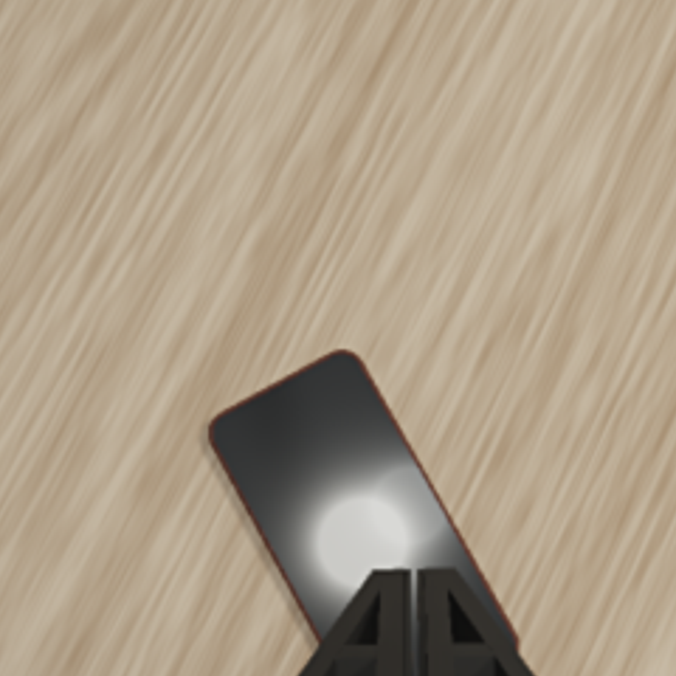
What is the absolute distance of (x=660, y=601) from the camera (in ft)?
1.434

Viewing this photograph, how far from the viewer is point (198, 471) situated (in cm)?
45.1

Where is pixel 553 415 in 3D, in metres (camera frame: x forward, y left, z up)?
(0.452, -0.089, -0.032)

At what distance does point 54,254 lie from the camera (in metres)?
0.469

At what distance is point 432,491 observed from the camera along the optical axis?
17.30 inches

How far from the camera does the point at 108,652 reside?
0.439 meters

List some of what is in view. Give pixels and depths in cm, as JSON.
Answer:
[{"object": "phone", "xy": [339, 494], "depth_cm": 44.0}]

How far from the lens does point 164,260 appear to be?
18.41 inches

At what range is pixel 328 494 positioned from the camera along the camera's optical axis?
44.0 cm

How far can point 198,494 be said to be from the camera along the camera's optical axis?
0.449 meters
